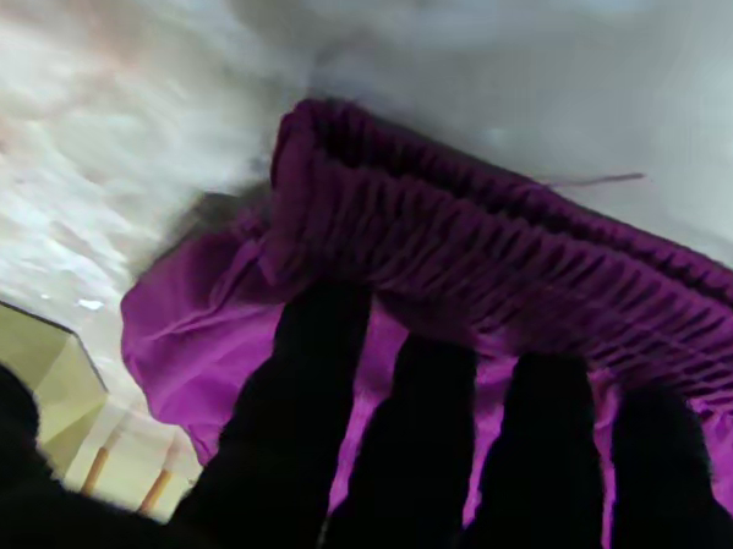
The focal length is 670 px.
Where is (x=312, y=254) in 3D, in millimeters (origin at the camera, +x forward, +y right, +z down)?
(120, -10, -4)

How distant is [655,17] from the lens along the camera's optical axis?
3.34 inches

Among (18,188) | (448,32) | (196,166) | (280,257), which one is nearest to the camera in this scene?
(448,32)

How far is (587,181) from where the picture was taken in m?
0.11

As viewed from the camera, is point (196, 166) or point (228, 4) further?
point (196, 166)

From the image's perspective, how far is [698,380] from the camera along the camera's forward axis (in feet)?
0.40

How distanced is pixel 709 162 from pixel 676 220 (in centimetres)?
1.2

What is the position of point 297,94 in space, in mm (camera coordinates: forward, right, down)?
(112, -12, -30)

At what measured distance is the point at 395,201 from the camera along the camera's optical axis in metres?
0.11

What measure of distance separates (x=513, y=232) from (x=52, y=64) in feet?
0.32

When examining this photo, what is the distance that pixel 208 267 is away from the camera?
0.499 ft

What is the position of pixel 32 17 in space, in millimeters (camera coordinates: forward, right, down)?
(123, -63, -48)

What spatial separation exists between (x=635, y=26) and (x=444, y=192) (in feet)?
0.12

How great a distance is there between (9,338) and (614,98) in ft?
0.97

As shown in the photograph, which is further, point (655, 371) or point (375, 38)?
point (655, 371)

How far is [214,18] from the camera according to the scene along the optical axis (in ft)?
0.35

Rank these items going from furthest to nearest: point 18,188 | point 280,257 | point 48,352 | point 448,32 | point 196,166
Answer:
point 48,352, point 18,188, point 196,166, point 280,257, point 448,32

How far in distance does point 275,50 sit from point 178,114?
33mm

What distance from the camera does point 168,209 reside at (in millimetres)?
167

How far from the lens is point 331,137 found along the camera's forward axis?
0.358 ft

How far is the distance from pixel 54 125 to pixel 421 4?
0.331ft

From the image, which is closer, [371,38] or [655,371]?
[371,38]

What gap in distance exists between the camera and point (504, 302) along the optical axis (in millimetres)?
121
